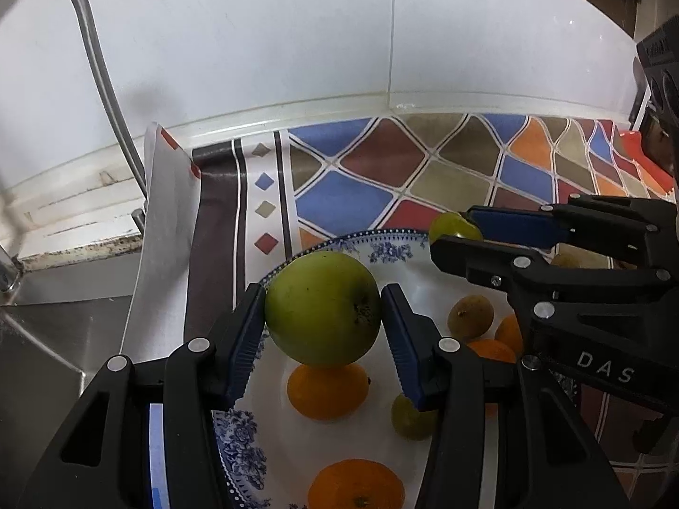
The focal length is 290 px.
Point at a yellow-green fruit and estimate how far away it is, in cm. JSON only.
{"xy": [322, 312], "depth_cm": 9.4}
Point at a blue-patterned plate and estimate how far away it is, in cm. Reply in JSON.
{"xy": [272, 450], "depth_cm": 10.6}
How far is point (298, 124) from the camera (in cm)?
25.5
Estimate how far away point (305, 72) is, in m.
0.241
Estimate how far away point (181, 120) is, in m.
0.242
